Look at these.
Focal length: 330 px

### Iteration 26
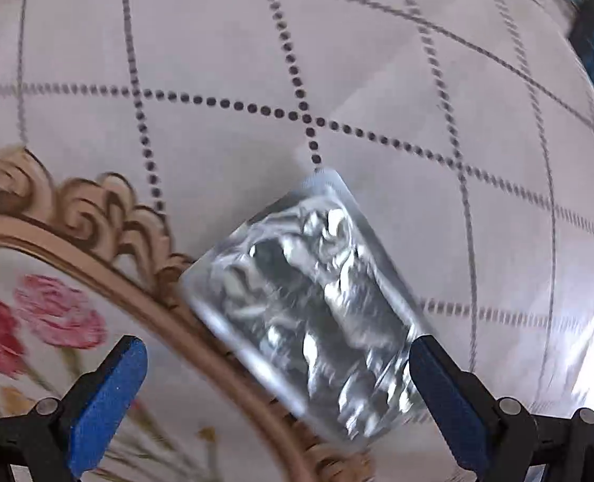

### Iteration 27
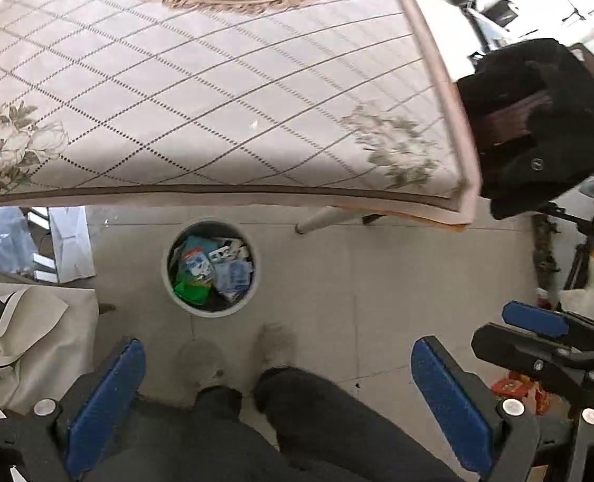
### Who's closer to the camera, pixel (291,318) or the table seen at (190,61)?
table seen at (190,61)

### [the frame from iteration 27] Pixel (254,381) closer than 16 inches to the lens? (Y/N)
N

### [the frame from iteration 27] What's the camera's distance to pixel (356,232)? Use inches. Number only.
49.3

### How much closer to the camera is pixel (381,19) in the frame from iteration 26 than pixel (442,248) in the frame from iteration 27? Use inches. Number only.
51.5

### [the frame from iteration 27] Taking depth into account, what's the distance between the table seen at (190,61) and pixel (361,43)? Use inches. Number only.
11.4

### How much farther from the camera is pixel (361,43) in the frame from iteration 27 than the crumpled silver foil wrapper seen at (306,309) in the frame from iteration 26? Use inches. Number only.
13.6

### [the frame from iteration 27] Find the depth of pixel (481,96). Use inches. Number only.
36.9

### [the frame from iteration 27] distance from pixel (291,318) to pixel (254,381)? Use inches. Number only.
10.0

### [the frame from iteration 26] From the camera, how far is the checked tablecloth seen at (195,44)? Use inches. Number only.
4.0

